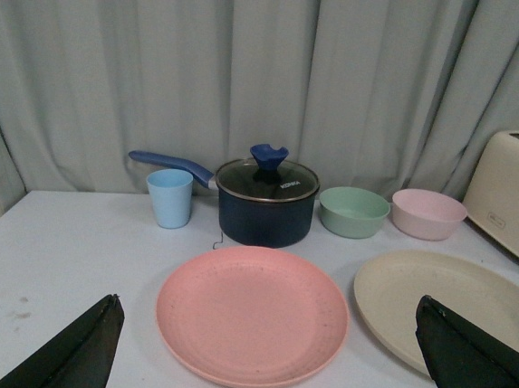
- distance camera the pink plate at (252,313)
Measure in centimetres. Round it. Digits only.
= 45
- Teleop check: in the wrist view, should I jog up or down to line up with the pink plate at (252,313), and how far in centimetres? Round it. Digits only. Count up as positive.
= -25
